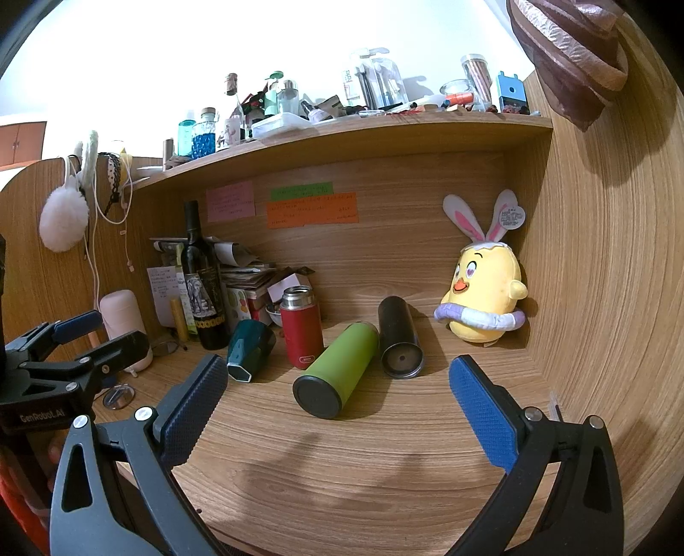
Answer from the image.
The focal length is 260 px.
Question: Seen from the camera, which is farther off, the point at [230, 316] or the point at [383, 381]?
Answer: Depth comparison of the point at [230, 316] and the point at [383, 381]: the farther is the point at [230, 316].

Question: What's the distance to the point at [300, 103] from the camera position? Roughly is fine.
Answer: The point at [300, 103] is at a depth of 41cm.

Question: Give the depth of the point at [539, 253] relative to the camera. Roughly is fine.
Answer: Seen from the camera, the point at [539, 253] lies at a depth of 33cm.

